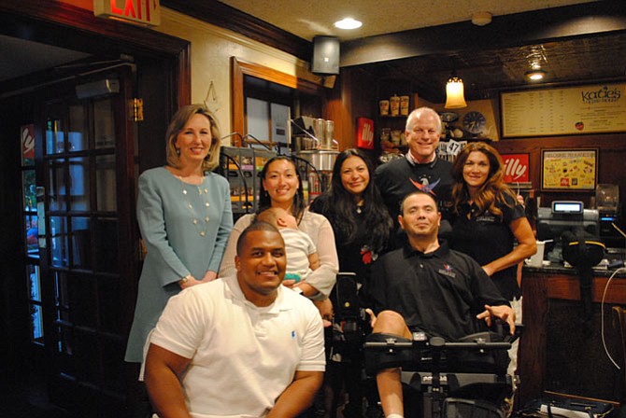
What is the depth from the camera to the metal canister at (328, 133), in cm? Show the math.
Edges: (328, 119), (328, 149)
True span parallel to the image plane ≈ 23.2 cm
Span in pixels = 149 - 119 = 30 px
Focal length ≈ 540 px
Distance = focal length * true span / span in pixels = 540 * 23.2 / 30 = 417.6 cm
